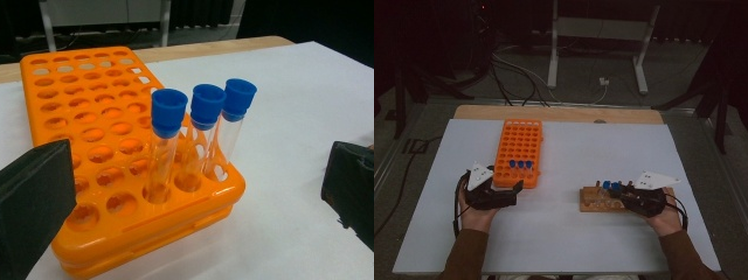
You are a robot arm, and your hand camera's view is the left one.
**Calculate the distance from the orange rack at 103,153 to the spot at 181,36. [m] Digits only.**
2.271

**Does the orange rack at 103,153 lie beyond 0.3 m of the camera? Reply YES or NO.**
NO

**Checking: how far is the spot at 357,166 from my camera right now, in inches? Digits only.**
2.9

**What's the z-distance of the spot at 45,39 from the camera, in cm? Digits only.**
184.1

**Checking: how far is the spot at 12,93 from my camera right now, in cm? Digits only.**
29.0

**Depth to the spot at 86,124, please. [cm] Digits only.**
19.9

